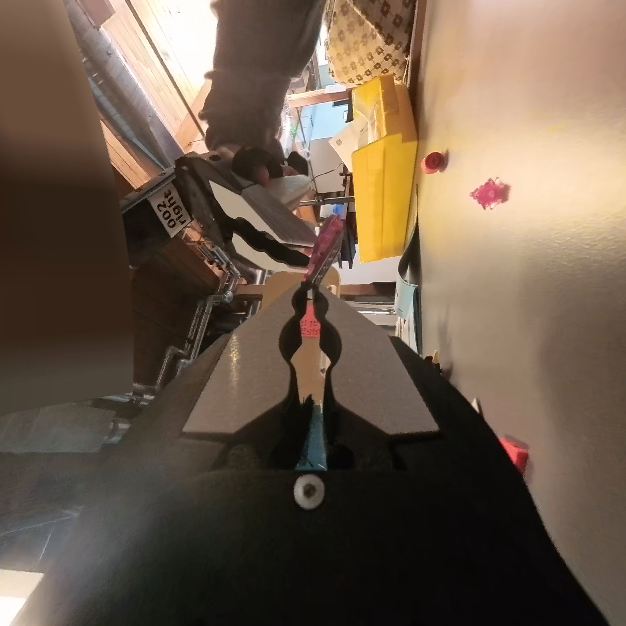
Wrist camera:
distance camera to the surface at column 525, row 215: 97 millimetres
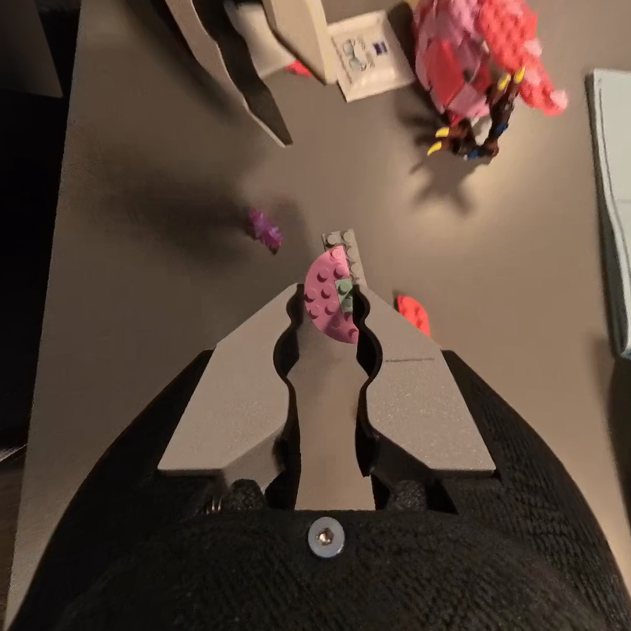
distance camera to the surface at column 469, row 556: 47 millimetres
